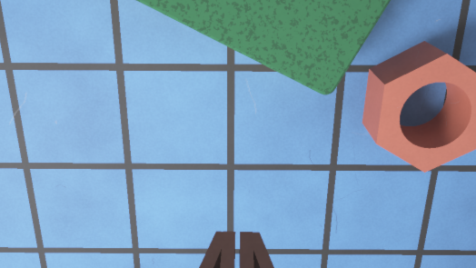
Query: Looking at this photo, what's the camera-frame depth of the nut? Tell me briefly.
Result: About 175 millimeters.
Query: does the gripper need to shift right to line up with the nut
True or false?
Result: True
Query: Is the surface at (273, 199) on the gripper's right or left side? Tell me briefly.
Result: Pretty sure it's right.
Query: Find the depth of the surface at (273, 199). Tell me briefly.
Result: 199 millimeters, roughly.
